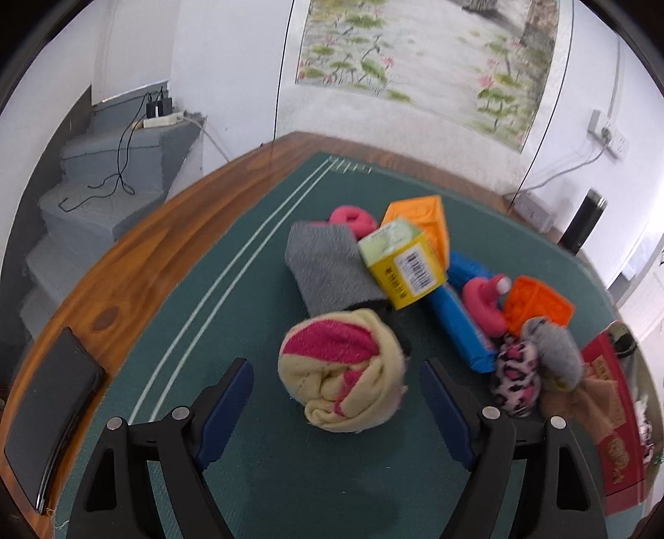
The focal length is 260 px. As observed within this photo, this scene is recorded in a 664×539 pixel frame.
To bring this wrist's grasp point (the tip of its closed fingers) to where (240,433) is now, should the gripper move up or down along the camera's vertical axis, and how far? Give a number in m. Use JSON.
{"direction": "down", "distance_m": 0.048}

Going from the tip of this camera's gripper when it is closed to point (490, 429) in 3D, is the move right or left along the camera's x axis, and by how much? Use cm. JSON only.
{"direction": "right", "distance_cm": 4.8}

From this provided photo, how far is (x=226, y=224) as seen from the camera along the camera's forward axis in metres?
0.26

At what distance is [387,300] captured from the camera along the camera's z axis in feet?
0.56

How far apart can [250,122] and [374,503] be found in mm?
868

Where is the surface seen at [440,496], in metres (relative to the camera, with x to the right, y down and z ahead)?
(0.067, 0.130, 0.112)

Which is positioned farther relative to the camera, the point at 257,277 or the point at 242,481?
the point at 257,277

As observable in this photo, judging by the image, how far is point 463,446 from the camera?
0.201 ft

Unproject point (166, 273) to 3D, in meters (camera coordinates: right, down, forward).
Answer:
(-0.156, -0.017, 0.198)

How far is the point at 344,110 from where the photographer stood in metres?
0.55

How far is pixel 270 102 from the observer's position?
0.56 metres

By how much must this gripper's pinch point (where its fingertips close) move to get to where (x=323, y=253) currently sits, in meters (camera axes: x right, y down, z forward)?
(-0.008, -0.061, 0.045)

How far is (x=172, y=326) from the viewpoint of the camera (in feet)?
0.53

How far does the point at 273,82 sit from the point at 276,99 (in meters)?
0.06

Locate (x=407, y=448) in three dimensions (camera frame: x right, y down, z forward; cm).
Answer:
(4.6, 9.9, 13.5)

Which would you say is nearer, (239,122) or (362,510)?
(362,510)

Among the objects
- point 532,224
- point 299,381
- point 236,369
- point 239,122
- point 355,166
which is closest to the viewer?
point 236,369

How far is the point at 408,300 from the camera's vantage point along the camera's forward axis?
0.587 feet

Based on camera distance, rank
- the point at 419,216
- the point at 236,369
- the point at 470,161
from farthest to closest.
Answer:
the point at 470,161 > the point at 419,216 > the point at 236,369

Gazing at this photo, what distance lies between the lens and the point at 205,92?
1.854 feet

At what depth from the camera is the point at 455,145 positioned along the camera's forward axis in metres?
0.54

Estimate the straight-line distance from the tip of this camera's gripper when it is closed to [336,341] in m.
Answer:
0.02

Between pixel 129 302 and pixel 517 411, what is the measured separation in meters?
0.33

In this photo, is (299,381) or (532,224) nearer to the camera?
(299,381)

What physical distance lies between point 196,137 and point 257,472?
3.010 feet

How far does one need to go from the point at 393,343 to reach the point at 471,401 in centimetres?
4.6

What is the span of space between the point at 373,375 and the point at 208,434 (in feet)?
0.23
